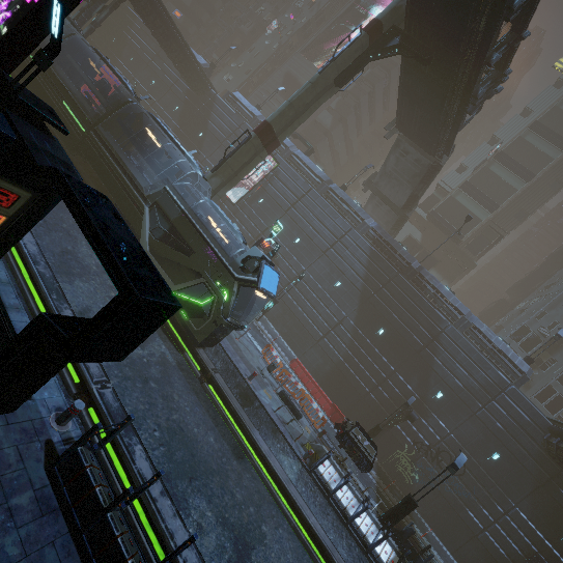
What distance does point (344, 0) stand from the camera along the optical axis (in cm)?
5508

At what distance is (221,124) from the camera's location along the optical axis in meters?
38.2

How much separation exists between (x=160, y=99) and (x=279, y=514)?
4614 cm

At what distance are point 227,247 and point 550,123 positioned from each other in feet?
169

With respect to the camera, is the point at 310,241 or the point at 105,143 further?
the point at 310,241

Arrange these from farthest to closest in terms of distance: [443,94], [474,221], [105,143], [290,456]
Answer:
[474,221]
[443,94]
[105,143]
[290,456]

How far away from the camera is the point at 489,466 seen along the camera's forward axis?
25.4 metres

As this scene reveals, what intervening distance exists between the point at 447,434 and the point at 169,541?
25.7 metres

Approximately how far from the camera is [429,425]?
27.0 m

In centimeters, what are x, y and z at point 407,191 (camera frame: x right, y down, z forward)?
(1239, -887, 3259)

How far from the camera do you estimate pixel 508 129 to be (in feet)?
160

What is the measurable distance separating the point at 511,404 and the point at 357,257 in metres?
16.5

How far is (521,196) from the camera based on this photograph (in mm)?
46418

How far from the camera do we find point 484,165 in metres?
45.9

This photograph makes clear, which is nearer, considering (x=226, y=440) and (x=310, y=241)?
(x=226, y=440)

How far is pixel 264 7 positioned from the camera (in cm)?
5648

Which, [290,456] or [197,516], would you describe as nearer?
[197,516]

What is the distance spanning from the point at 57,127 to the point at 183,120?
37.7 m

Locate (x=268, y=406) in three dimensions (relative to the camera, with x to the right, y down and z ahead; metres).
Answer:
(-0.68, 6.14, 16.33)

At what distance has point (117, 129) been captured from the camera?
19969 mm

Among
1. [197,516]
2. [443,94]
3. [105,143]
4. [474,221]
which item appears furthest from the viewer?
[474,221]

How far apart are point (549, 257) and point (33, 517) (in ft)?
232

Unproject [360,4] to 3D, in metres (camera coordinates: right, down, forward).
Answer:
(12.37, -43.64, 51.80)
